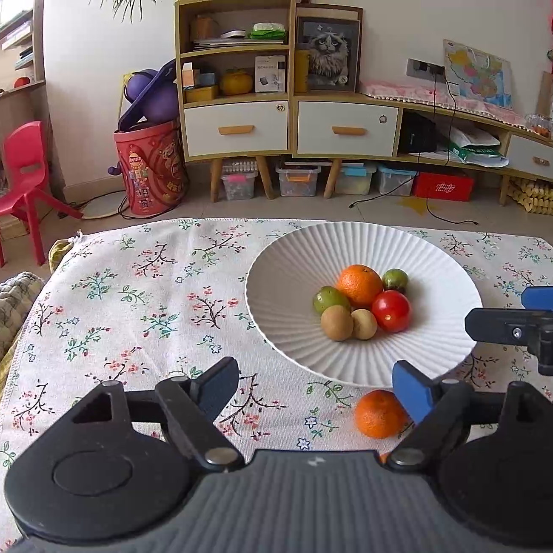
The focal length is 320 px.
Judging by the image, how wide do you think the orange tomato-like fruit at pixel (359, 283) is? Answer in a sentence. That'd be about 3.9 cm.
Any idea how wide the small brown round fruit at pixel (336, 319) is? Answer in a sentence. I'd say 2.5 cm.
Looking at this photo, is the plate or the small brown round fruit at pixel (336, 319) farther from where the picture was taken? Answer in a sentence. My answer is the plate.
Distance of the orange tomato-like fruit at pixel (359, 283) relative to the plate at pixel (305, 260)? Answer in a sentence. It's about 6.8 cm.
